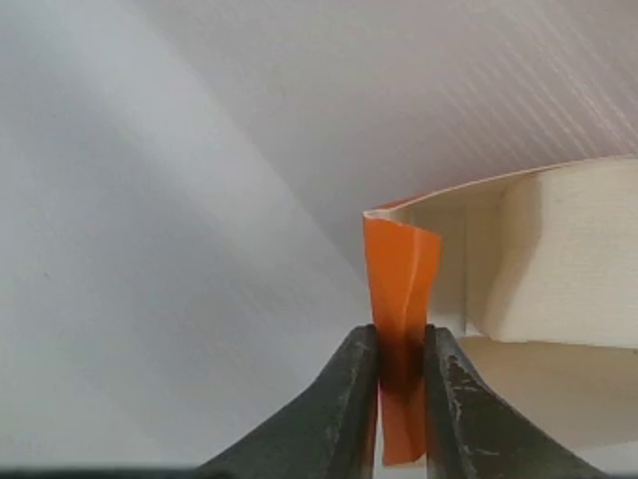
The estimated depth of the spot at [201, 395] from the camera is 12.1 in.
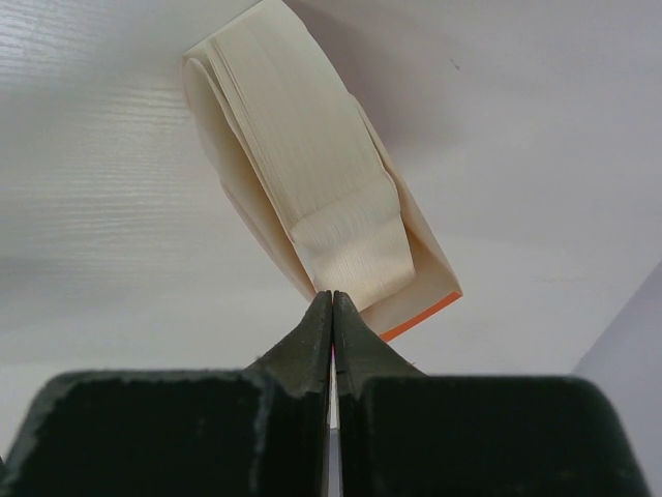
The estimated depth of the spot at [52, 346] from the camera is 11.7 in.
